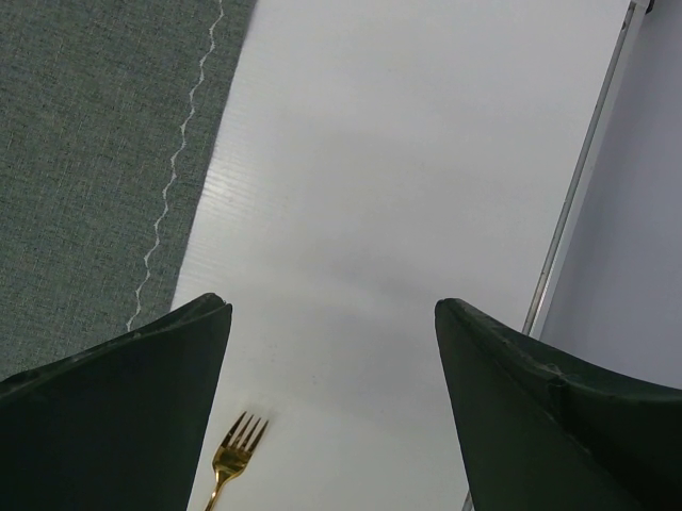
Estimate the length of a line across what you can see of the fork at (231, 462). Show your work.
Actual size: about 2.3 cm
Endpoints: (216, 454), (244, 469)
Apparent size = sqrt((244 - 216)^2 + (469 - 454)^2) = 32 px
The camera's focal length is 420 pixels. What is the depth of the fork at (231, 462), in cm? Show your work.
Depth = focal length * actual size / apparent size = 420 * 2.3 / 32 = 30.2 cm
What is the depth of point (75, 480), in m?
0.07
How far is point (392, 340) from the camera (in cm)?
31.1
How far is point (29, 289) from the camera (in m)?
0.26
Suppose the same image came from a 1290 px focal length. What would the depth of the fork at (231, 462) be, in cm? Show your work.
Depth = focal length * actual size / apparent size = 1290 * 2.3 / 32 = 92.7 cm
